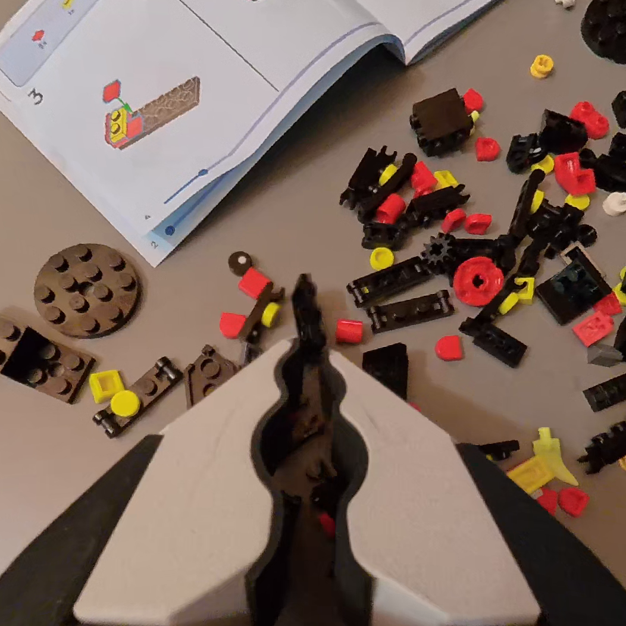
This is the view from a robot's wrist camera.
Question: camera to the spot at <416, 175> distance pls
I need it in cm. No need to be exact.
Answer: I'd estimate 18 cm.

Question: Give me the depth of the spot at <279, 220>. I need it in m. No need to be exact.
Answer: Maybe 0.18 m.

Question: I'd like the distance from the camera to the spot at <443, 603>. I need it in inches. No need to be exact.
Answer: It's roughly 2 in from the lens.

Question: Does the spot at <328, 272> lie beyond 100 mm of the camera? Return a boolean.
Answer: true

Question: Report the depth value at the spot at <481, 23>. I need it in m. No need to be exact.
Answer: Around 0.22 m.

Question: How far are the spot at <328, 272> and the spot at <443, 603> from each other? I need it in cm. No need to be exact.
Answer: Looks like 12 cm.

